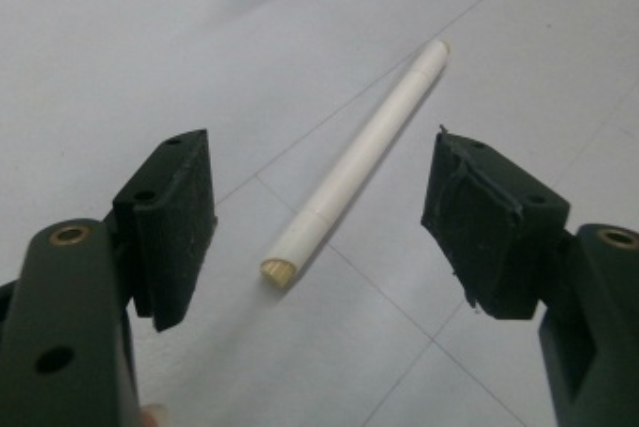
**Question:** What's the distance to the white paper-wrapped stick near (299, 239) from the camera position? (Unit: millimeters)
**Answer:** Around 146 mm.

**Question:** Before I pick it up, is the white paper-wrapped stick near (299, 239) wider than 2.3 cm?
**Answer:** No

